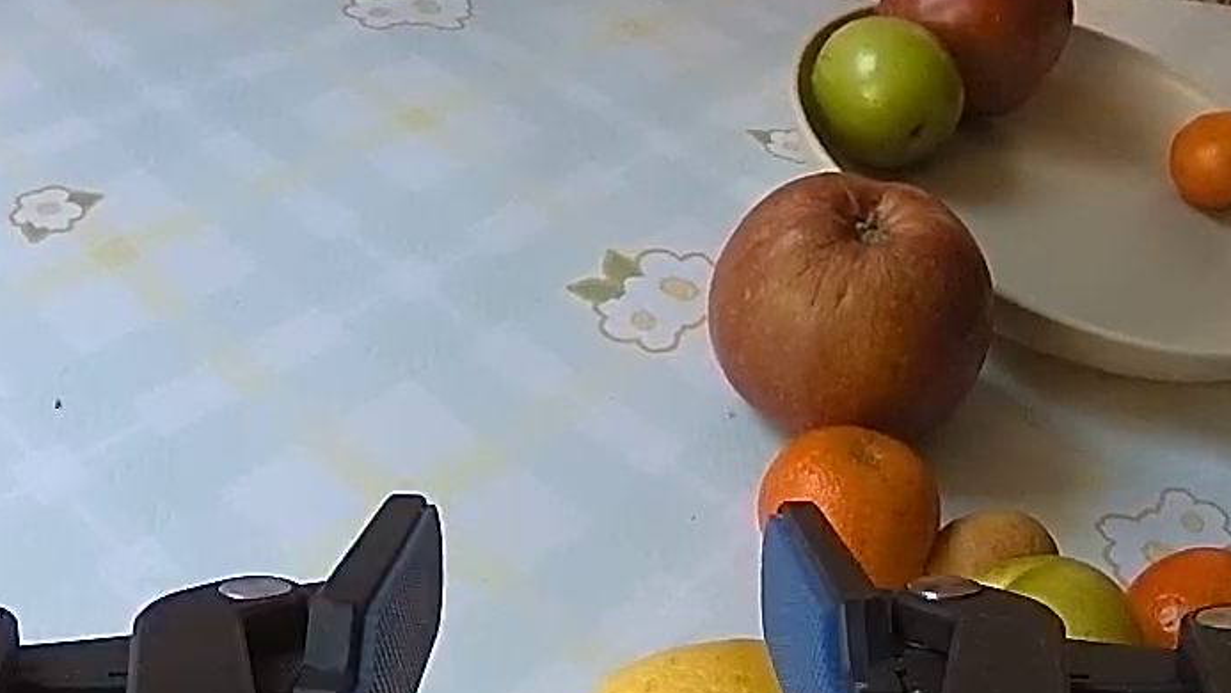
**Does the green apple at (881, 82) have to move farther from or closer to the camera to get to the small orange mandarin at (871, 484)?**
Closer.

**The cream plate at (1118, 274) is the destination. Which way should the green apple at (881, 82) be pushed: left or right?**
Right.

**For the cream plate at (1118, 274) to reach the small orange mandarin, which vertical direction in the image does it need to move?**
Down.

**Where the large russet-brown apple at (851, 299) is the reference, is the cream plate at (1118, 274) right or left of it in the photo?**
Right.

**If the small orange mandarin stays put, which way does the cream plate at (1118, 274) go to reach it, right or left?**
Left.

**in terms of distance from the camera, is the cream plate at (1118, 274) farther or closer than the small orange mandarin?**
Farther.

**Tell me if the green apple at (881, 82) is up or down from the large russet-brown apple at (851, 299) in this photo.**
Up.

